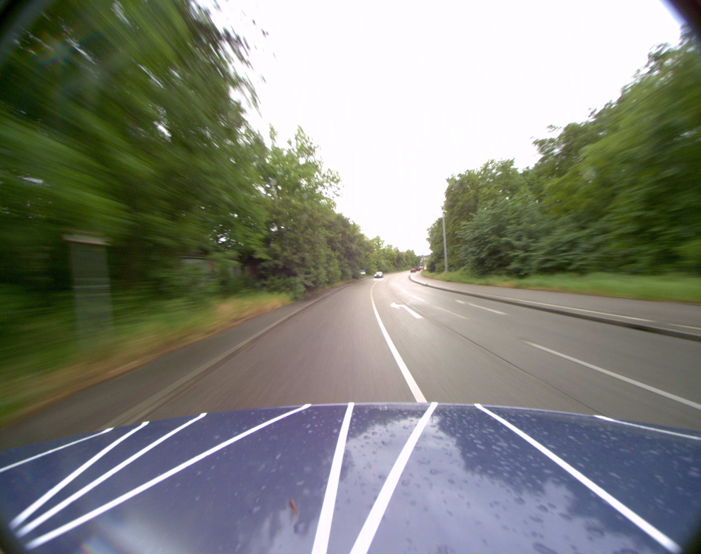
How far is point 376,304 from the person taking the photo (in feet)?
44.7

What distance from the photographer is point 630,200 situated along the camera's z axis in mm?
12559

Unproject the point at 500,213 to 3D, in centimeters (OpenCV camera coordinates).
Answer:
(1286, -577, 2131)

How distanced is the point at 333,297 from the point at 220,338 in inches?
463

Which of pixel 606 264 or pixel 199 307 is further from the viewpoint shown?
pixel 606 264

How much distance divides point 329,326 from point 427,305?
6327 millimetres

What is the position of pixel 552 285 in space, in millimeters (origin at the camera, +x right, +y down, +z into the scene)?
(10293, 282, 12608)

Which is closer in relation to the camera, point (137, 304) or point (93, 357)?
point (93, 357)

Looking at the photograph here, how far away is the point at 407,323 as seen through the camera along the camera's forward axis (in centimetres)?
840

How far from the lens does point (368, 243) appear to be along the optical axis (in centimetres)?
4302

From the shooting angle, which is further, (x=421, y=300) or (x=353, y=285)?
(x=353, y=285)

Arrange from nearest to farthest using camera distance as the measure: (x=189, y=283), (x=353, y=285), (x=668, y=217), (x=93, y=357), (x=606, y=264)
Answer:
(x=93, y=357) → (x=189, y=283) → (x=668, y=217) → (x=606, y=264) → (x=353, y=285)

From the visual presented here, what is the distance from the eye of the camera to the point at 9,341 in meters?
3.37

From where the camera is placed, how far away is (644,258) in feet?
38.7

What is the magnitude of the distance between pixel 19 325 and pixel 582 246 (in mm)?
23781

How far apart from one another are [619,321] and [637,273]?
8.71 m

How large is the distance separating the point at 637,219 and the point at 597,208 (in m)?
8.52

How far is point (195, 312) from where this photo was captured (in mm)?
7777

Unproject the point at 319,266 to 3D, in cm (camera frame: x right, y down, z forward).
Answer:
(-262, -106, 1985)

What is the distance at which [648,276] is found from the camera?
1156 centimetres

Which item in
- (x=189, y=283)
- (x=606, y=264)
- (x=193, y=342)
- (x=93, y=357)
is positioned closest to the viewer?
(x=93, y=357)

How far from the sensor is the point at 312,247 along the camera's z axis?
54.8ft

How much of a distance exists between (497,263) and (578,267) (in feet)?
23.0
